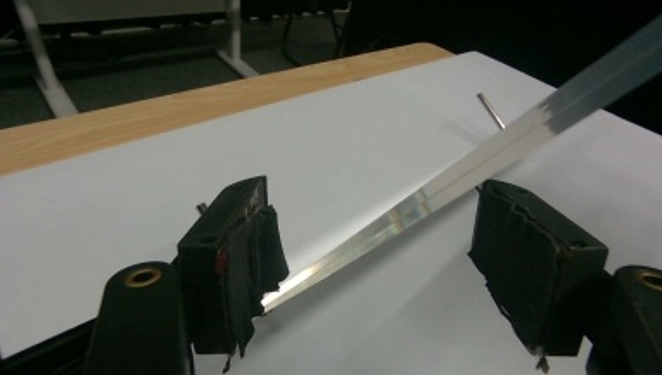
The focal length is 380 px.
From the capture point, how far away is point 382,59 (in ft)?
1.934

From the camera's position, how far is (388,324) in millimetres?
218

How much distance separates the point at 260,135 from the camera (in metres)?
0.346

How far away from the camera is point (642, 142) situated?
468 mm

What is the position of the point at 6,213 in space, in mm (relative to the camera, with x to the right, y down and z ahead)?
(-203, 16, 237)

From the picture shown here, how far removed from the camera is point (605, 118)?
1.676 feet

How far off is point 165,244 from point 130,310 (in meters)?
0.192

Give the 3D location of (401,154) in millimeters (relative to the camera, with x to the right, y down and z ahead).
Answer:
(68, -31, 358)

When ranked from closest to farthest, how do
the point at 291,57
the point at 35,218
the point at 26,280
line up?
the point at 26,280
the point at 35,218
the point at 291,57

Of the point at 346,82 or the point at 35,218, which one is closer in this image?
the point at 35,218

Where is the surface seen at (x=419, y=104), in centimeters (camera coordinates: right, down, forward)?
(10.5, -9.9, 44.7)

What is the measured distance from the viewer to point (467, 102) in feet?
1.550

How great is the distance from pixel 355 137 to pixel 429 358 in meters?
0.220

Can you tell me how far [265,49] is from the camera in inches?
82.95

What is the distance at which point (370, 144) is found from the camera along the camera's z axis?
14.32 inches

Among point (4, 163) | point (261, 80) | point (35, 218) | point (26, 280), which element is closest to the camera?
point (26, 280)

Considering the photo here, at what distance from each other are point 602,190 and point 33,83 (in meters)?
1.841

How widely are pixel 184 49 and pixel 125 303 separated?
2.105m

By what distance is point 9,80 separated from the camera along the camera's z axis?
1464 millimetres

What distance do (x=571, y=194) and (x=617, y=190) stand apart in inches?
2.48

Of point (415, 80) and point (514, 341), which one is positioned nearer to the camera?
point (514, 341)

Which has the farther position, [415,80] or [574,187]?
[415,80]

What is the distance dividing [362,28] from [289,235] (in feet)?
5.208
